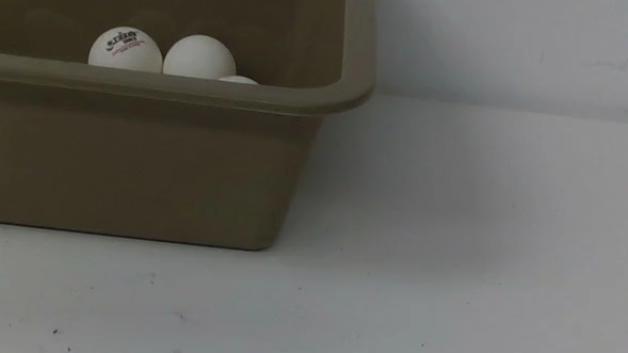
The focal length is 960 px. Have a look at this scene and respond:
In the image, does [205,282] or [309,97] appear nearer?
[309,97]

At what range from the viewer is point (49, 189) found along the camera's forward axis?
0.403m

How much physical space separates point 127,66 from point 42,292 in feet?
0.513

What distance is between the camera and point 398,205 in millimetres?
485

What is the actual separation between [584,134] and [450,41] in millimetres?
96

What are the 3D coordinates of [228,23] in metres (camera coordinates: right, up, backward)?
(-0.048, 0.086, -0.554)

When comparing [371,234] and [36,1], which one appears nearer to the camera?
[371,234]

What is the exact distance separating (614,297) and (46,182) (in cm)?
25.4

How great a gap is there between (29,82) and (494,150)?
0.284 meters

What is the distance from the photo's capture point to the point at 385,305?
0.410 meters

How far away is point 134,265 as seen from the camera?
0.412 metres

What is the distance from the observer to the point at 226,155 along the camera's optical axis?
1.250 ft

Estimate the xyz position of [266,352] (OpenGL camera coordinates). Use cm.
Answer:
(-1.9, -6.9, -37.2)

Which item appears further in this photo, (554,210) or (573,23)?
(573,23)

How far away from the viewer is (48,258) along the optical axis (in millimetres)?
409

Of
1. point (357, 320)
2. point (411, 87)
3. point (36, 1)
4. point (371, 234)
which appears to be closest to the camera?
point (357, 320)

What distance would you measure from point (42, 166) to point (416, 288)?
16.8cm

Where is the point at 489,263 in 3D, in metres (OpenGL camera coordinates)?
(0.081, -0.041, -0.449)

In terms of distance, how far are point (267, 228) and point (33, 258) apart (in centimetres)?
10.1

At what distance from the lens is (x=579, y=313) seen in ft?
1.385

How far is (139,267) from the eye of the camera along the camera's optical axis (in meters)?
0.411

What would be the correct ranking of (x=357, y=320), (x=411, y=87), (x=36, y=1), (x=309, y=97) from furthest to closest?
(x=411, y=87), (x=36, y=1), (x=357, y=320), (x=309, y=97)

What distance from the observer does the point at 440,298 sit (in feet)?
1.376
